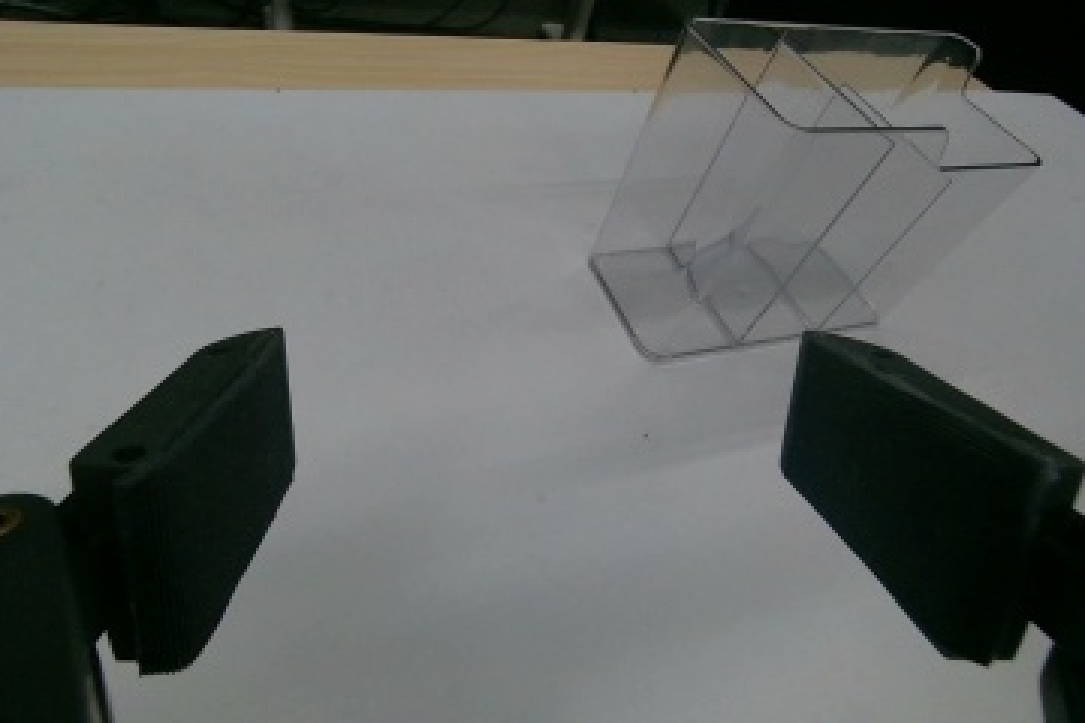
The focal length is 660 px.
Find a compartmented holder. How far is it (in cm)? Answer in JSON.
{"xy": [800, 197], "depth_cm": 19.6}
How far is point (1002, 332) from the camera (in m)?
0.306
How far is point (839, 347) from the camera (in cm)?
9.4
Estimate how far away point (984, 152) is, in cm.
23.6
